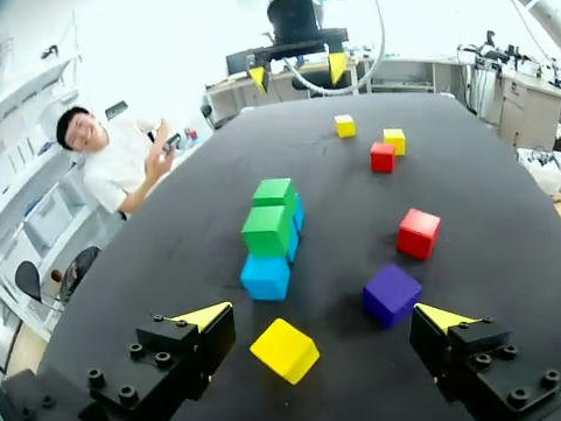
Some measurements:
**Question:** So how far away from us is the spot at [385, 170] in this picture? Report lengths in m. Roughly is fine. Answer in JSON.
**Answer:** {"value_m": 0.31}

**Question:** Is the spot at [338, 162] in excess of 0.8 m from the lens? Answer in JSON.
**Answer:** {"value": false}

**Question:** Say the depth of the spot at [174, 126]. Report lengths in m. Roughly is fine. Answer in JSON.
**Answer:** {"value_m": 2.30}

